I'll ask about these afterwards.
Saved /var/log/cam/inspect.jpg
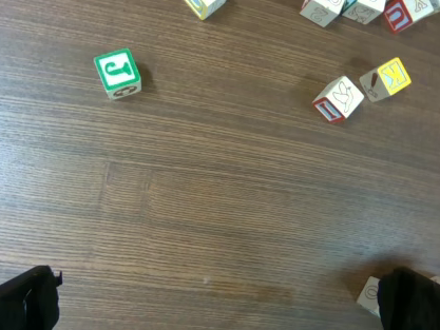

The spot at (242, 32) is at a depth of 33.4 cm.
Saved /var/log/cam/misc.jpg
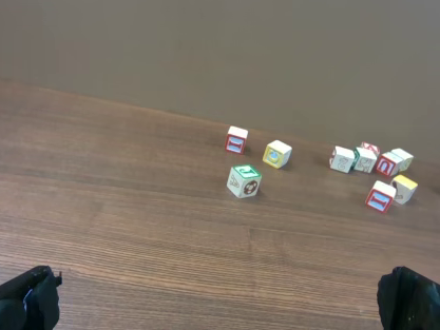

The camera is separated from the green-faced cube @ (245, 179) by 42.0 cm.
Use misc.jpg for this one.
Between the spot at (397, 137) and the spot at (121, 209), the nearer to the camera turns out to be the spot at (121, 209).
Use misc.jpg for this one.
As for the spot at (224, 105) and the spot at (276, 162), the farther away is the spot at (224, 105).
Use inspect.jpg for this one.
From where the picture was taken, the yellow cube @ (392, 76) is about 33.0 cm away.
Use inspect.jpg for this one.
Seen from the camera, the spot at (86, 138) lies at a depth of 29.9 cm.
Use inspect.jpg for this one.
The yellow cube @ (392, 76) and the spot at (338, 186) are 11.9 cm apart.
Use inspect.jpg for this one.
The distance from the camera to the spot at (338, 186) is 34.4 cm.
